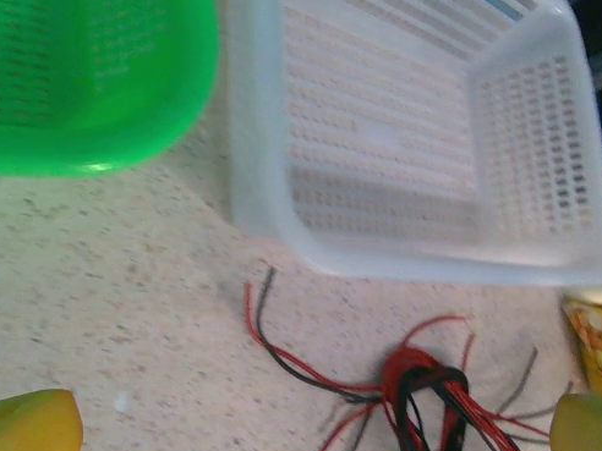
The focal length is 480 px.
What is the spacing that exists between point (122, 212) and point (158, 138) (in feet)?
0.32

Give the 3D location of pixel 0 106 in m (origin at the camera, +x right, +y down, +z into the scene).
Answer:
(-0.147, -0.058, 0.235)

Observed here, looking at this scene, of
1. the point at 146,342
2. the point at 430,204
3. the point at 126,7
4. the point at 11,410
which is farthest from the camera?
the point at 430,204

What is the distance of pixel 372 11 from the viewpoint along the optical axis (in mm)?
402

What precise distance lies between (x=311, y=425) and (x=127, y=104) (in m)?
0.22

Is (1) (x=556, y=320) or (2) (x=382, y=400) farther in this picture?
(1) (x=556, y=320)

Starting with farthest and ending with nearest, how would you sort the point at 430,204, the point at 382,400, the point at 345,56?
the point at 430,204
the point at 345,56
the point at 382,400

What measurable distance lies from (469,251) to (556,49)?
21.2 centimetres

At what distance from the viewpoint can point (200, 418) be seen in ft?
0.87

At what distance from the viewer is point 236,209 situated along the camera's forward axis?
0.29 meters

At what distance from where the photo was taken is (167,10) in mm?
208

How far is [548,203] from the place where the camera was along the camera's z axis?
447 mm

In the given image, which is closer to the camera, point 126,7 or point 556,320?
point 126,7

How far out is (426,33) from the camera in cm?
43.4

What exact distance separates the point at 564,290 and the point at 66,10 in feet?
1.78

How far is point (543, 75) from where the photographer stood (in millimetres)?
467

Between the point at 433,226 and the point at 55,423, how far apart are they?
1.207ft

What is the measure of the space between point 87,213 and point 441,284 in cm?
29.0

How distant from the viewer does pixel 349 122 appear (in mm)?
376

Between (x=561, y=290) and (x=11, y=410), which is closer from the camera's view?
(x=11, y=410)

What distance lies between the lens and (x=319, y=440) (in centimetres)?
30.9

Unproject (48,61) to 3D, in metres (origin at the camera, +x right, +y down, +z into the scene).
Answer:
(-0.132, -0.086, 0.253)

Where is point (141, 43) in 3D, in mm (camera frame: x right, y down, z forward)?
(-73, -84, 222)
